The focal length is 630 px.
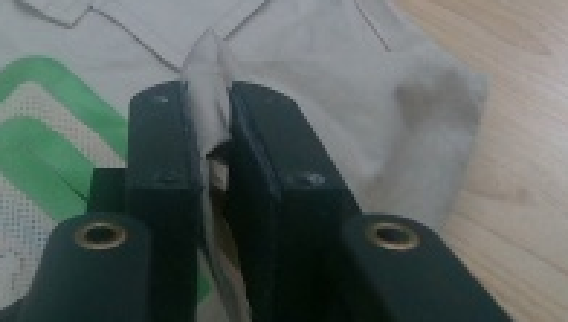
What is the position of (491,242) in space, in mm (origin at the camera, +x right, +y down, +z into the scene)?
(55, 22, 191)

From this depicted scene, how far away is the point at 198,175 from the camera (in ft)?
0.271

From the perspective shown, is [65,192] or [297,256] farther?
[65,192]

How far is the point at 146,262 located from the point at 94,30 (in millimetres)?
150

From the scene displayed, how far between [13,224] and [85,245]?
10.4 cm

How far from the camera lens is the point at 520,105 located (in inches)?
8.68

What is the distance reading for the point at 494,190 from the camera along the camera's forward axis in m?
0.201

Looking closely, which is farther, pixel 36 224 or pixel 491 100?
pixel 491 100

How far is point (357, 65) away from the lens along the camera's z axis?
19.2 centimetres

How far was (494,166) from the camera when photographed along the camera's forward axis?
205 mm

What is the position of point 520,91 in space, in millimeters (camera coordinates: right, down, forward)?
(75, -23, 223)

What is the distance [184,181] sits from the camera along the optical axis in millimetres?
81

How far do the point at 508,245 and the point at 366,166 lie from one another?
0.158 ft

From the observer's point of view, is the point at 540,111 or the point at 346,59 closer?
the point at 346,59

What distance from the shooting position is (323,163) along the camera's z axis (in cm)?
8.5

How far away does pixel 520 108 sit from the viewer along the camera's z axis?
21.9 cm

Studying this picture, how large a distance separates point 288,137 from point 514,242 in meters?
0.121
